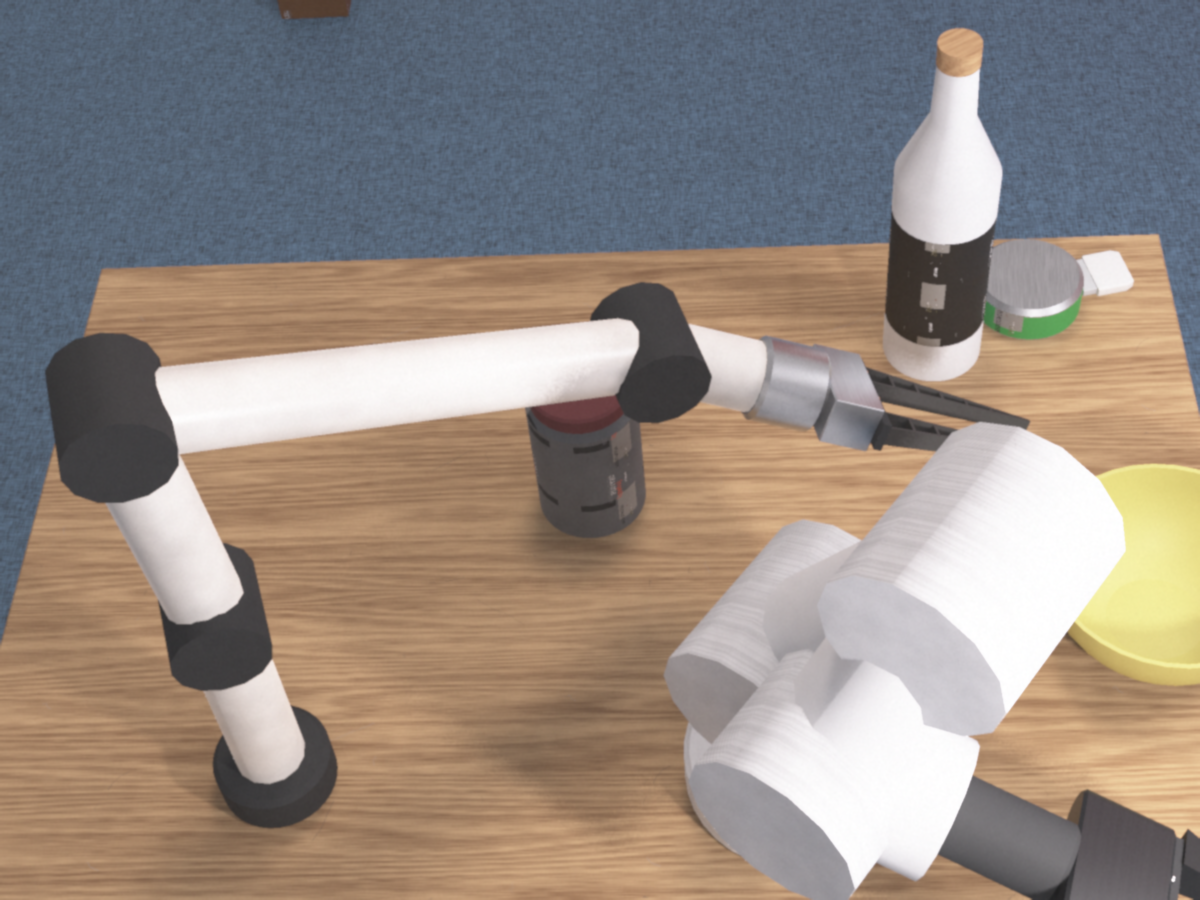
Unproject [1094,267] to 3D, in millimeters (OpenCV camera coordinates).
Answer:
(399, -147, 1508)

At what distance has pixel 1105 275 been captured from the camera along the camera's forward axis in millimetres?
1502

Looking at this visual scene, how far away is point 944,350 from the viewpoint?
4.691 feet

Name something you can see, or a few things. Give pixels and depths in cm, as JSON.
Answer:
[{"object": "jar", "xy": [587, 465], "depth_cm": 131.2}, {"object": "plug", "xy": [1104, 273], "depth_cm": 150.4}]

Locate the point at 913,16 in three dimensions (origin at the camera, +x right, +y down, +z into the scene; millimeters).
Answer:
(457, -632, 2726)

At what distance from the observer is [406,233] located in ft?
8.264

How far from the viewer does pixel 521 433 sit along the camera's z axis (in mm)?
1455

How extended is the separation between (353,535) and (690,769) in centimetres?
33.8

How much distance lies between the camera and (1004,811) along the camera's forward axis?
1014mm

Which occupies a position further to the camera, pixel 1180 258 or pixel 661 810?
pixel 1180 258

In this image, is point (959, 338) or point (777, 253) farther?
point (777, 253)

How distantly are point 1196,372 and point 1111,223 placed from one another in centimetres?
26.8

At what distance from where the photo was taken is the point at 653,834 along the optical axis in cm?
123.1

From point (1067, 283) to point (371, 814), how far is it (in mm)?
674

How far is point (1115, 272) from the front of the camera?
1503 millimetres

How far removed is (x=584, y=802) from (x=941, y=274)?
0.462 m

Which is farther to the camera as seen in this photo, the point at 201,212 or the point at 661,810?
the point at 201,212

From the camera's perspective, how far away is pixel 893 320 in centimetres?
143.4
